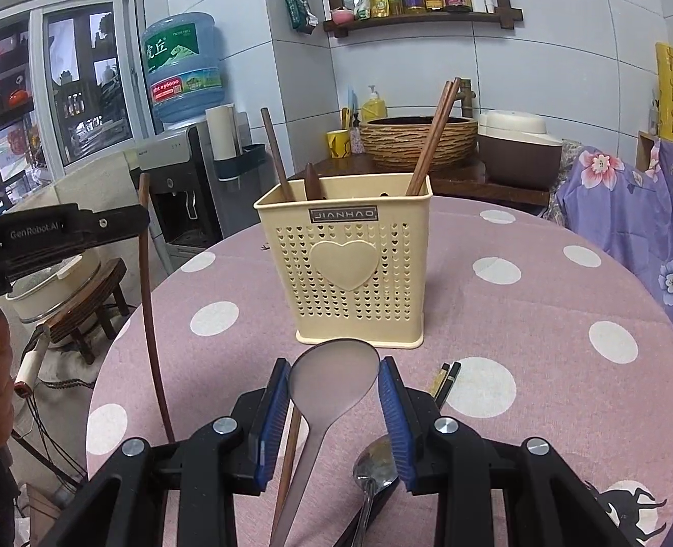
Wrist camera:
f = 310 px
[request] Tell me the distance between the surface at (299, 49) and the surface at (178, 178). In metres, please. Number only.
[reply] 0.624
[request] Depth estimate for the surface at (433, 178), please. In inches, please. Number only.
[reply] 30.8
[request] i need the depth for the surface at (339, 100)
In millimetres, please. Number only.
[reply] 1201
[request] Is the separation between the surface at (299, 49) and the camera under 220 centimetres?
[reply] yes
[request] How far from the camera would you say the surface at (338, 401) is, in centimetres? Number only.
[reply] 11.6
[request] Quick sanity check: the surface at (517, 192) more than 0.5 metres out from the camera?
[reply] yes
